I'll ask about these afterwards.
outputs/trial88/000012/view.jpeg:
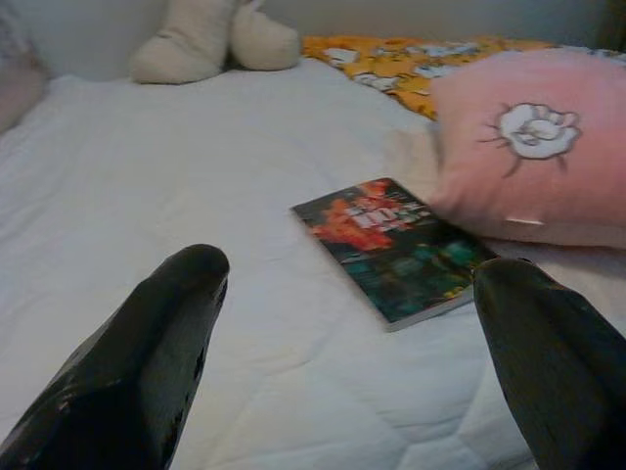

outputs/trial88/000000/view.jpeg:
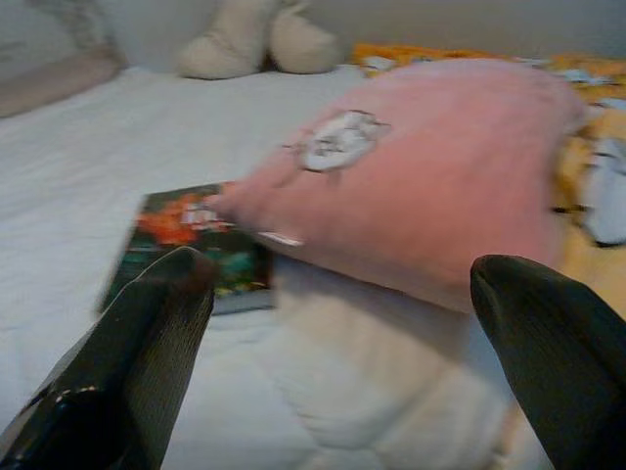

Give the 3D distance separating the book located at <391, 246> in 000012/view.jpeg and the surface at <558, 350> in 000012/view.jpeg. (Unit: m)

0.330 meters.

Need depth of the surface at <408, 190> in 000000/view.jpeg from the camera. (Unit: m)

0.276 meters.

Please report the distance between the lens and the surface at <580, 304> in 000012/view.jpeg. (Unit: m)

0.071 meters.

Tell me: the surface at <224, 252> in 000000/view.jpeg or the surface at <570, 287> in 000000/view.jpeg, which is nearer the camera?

The surface at <570, 287> in 000000/view.jpeg.

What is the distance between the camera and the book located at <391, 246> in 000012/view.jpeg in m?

0.395 meters.

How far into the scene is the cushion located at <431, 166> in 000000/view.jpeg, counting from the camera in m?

0.282 meters.

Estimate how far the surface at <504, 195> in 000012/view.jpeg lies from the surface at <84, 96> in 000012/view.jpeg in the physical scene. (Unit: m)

0.979 meters.

